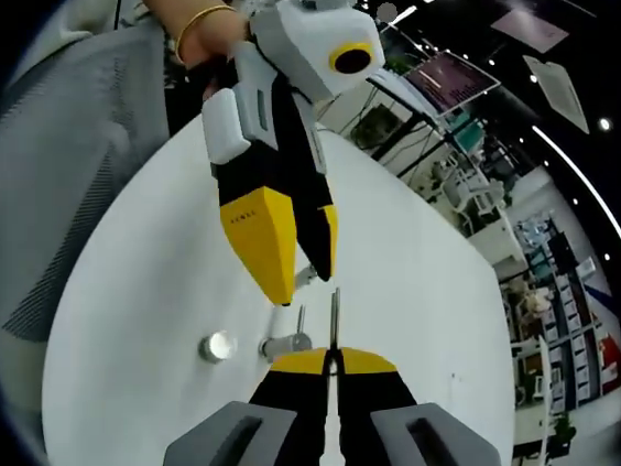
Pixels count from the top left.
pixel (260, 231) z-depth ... 8.8 centimetres
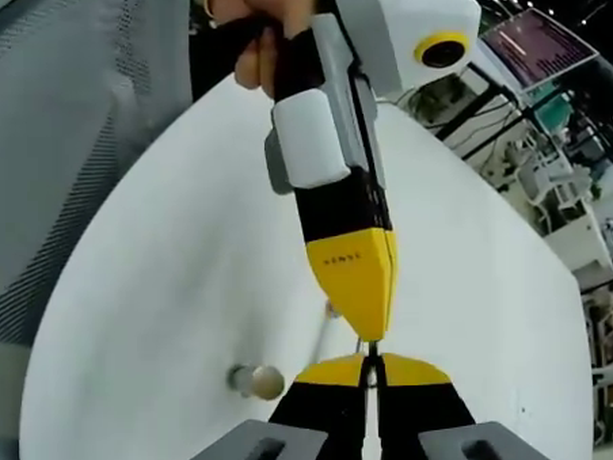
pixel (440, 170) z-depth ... 45.7 centimetres
